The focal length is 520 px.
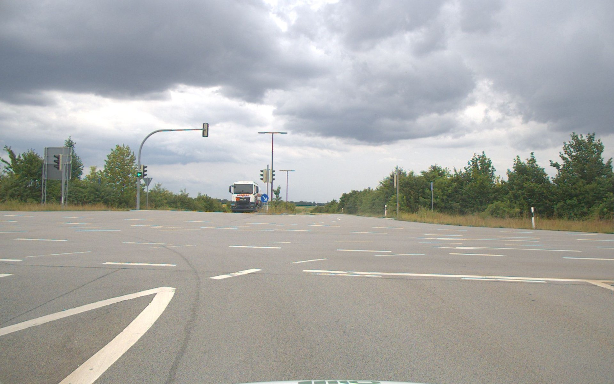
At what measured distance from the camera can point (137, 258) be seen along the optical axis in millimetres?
11139

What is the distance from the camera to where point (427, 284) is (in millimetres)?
8889

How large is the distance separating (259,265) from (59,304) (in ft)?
14.7

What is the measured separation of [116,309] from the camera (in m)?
6.48

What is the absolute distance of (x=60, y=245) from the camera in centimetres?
1348

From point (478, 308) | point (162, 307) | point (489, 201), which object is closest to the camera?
point (162, 307)

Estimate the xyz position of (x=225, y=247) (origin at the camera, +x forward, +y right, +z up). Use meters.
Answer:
(13.88, -2.32, -1.49)

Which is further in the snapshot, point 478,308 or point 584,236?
point 584,236

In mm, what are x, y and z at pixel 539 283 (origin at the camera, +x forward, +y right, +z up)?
(9223, 4061, -1607)

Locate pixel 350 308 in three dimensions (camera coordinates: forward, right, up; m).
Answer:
(7.02, 0.53, -1.55)

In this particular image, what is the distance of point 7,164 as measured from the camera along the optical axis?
42.2 m

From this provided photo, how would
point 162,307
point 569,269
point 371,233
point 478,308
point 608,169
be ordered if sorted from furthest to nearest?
point 608,169, point 371,233, point 569,269, point 478,308, point 162,307

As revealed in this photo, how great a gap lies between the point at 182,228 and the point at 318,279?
38.9 feet

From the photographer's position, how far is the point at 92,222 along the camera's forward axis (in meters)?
23.0

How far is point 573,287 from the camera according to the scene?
8.97 meters

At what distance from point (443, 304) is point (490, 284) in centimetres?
205

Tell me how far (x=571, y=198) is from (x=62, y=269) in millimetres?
36755

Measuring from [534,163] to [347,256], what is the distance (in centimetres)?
3397

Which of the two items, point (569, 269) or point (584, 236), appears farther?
point (584, 236)

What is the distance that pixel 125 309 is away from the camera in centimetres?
648

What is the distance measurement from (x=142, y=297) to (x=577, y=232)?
864 inches

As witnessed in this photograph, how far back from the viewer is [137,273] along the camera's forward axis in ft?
30.7
